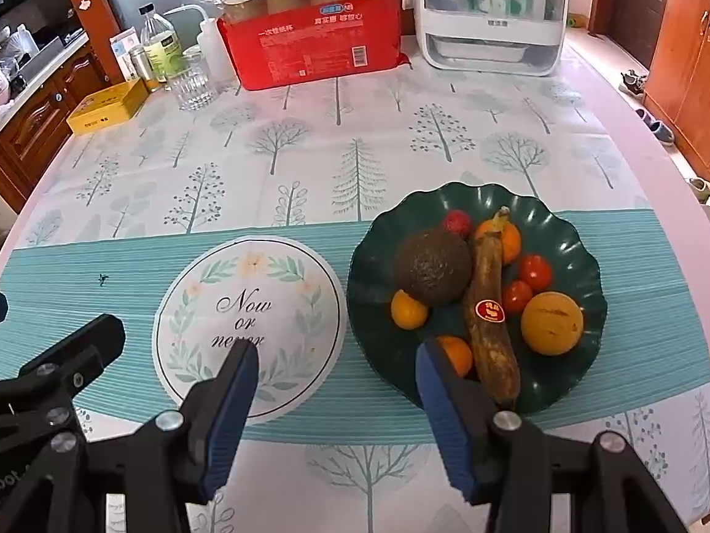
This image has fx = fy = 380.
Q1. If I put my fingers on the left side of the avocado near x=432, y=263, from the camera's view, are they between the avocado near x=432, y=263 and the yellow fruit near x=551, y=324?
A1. No

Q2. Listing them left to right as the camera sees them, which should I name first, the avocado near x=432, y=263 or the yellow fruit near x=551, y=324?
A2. The avocado

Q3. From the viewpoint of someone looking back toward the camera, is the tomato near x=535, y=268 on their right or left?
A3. Left

